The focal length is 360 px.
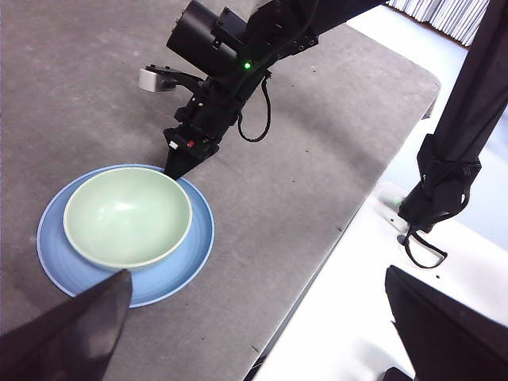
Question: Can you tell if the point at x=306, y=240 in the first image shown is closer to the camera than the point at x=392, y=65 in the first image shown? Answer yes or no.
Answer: Yes.

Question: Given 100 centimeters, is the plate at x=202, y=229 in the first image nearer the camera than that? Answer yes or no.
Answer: Yes.

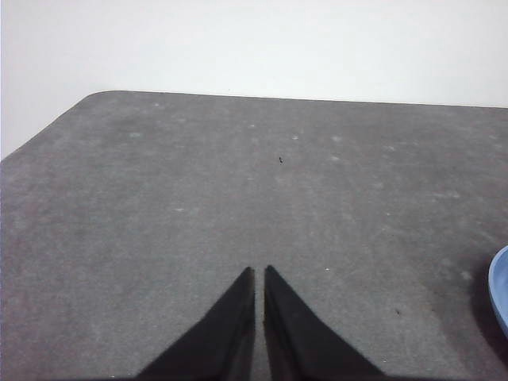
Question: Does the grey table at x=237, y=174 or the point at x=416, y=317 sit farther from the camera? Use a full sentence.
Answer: From the camera's viewpoint, the farther of the grey table at x=237, y=174 and the point at x=416, y=317 is the grey table at x=237, y=174.

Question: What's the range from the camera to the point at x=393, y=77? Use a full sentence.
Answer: The point at x=393, y=77 lies at roughly 70.8 centimeters from the camera.

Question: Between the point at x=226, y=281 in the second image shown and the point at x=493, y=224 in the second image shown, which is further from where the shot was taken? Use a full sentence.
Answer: For the point at x=493, y=224 in the second image shown versus the point at x=226, y=281 in the second image shown, the deeper object is the point at x=493, y=224 in the second image shown.

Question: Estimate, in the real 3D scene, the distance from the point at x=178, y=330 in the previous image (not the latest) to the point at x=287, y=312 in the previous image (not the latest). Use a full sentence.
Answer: The 3D distance between the point at x=178, y=330 in the previous image (not the latest) and the point at x=287, y=312 in the previous image (not the latest) comes to 13.2 centimeters.

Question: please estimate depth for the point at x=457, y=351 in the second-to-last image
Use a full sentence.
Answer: The range from the camera to the point at x=457, y=351 in the second-to-last image is 8.4 centimeters.

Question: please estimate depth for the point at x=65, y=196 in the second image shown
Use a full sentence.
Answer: The range from the camera to the point at x=65, y=196 in the second image shown is 38.6 centimeters.

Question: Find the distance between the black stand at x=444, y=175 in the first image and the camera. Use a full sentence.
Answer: In camera coordinates, the black stand at x=444, y=175 in the first image has a depth of 48.3 centimeters.

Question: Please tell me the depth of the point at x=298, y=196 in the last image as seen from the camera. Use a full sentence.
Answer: Seen from the camera, the point at x=298, y=196 in the last image lies at a depth of 41.0 centimeters.

